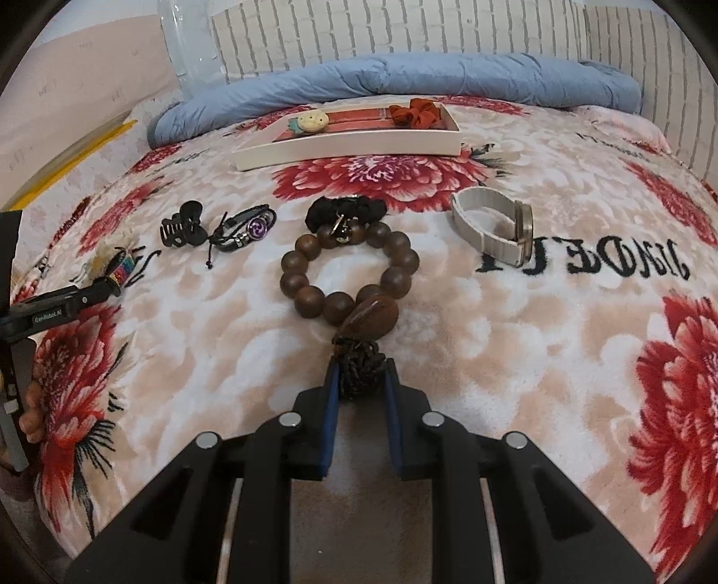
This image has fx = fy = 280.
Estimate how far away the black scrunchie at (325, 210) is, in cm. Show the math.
True span ≈ 6.6 cm
Edge pixels: (306, 216), (385, 203)
Apparent span = √((385 - 306)² + (216 - 203)²) = 80 px
Depth = focal length × true span / apparent span = 280 × 6.6 / 80 = 23.1 cm
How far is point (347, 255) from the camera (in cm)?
20.3
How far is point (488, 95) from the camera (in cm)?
63.3
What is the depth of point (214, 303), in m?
0.186
